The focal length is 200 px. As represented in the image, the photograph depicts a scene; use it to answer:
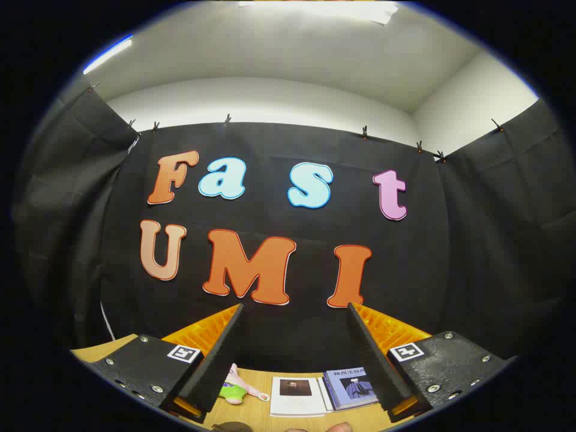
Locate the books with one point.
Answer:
(317, 396)

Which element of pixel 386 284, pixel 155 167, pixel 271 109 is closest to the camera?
pixel 386 284

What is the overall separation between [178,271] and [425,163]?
1.572 m

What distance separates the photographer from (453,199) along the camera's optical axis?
2.901 feet

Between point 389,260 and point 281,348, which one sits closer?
point 281,348

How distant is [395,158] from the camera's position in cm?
100.9

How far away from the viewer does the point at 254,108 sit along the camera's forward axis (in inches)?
66.82

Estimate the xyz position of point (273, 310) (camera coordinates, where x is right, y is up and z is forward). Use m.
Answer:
(-0.064, -0.435, 0.708)

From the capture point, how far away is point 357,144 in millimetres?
1027

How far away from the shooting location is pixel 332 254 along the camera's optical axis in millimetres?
797

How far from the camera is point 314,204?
0.876m

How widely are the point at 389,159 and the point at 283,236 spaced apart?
79.4 centimetres

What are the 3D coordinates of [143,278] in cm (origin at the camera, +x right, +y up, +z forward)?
(-73.9, -34.8, 74.6)

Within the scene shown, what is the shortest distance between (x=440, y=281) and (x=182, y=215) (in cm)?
137.2

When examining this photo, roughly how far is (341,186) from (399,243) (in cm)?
42.5

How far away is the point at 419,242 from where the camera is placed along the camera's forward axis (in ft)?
2.730

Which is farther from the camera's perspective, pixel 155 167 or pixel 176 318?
pixel 155 167

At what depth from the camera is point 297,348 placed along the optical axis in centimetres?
64.4
